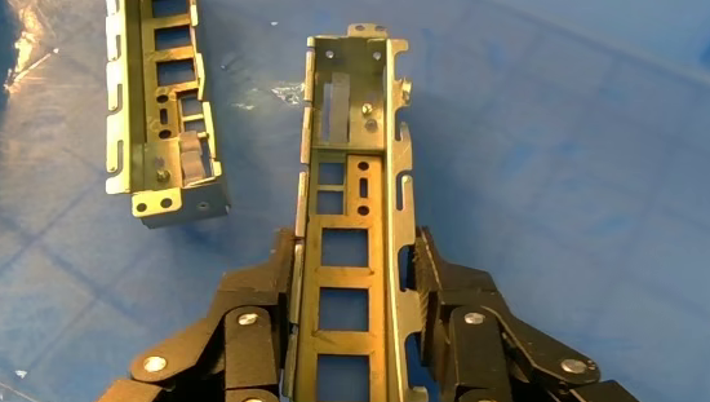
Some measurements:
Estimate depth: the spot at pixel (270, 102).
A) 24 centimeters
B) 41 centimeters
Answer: A)
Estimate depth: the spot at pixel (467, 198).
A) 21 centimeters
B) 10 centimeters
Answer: A)
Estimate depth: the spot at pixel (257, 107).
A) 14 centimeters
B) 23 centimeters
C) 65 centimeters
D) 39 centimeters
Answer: B)
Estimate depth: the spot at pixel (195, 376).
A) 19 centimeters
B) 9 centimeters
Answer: B)
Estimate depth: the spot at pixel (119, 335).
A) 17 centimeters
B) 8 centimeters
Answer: A)
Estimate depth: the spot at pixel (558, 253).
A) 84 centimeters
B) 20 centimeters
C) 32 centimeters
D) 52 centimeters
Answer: B)
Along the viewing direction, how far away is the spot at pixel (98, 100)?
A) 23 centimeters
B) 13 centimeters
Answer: A)
